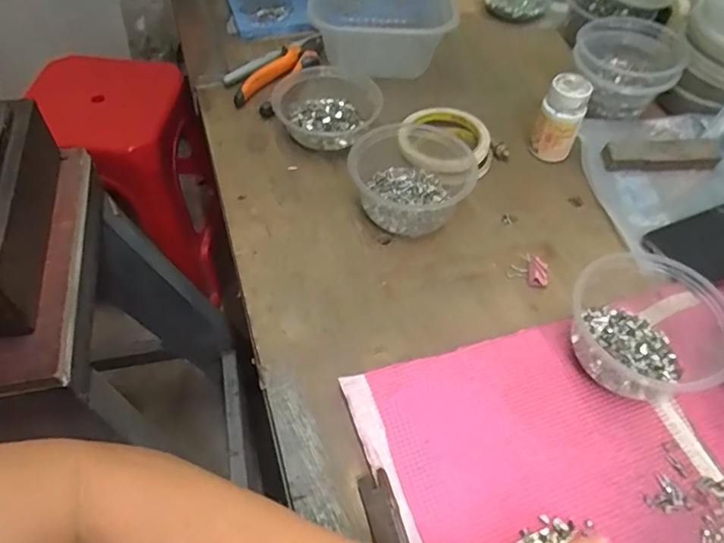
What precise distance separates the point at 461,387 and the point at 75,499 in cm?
26.8

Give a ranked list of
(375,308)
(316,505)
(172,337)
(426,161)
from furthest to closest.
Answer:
(172,337), (426,161), (375,308), (316,505)

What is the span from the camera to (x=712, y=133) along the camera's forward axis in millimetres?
617

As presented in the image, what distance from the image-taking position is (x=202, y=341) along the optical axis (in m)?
0.995

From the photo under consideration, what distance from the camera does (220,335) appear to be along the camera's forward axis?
38.86 inches

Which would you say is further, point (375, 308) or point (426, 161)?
point (426, 161)

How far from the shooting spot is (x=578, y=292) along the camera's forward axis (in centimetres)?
42.1

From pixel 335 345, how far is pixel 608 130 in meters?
0.413

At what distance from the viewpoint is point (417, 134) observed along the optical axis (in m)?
0.600

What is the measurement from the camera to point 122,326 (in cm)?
116.1

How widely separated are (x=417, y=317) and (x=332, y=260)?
0.319 feet

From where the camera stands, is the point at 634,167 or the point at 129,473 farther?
the point at 634,167

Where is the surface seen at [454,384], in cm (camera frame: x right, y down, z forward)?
(7.2, 8.7, 43.6)

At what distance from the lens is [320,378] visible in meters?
0.447

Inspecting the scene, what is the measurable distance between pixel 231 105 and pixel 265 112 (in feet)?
0.139

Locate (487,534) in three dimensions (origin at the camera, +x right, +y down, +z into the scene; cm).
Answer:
(8.3, 17.3, 37.0)

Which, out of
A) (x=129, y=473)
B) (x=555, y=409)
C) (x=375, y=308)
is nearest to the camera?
(x=129, y=473)

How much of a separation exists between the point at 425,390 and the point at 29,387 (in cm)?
33.8

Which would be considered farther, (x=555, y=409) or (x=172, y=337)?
(x=172, y=337)

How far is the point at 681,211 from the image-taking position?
1.830 ft

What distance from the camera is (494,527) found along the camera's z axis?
372mm

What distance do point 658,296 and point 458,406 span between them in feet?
0.693

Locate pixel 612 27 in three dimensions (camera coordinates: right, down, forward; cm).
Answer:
(28.3, -27.6, 63.6)
